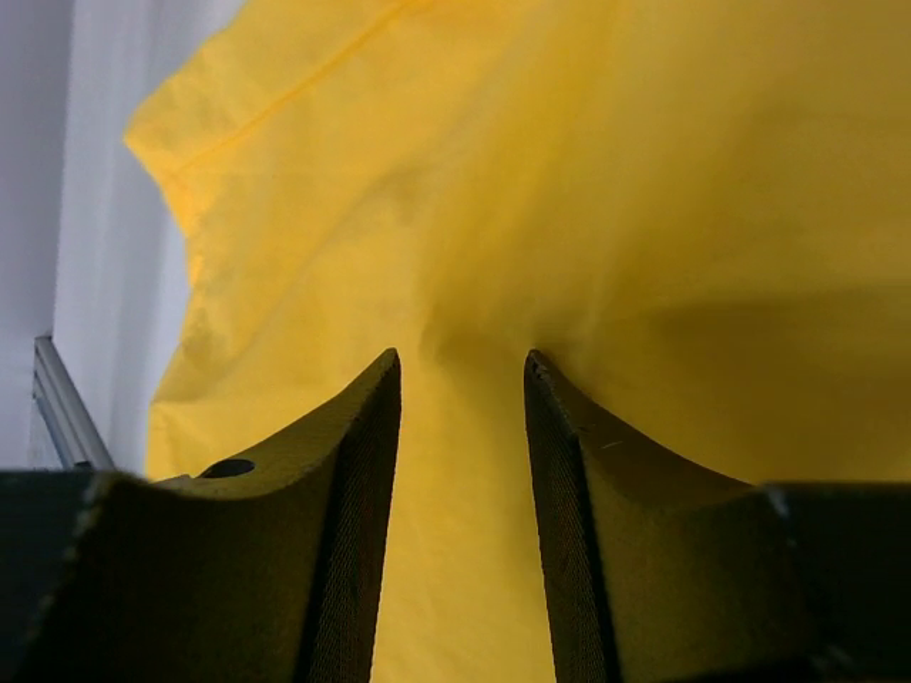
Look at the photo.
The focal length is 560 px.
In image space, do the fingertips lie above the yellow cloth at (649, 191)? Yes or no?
No.
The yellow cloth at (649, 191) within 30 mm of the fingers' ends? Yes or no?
No.
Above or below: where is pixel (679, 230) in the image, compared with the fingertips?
Above.
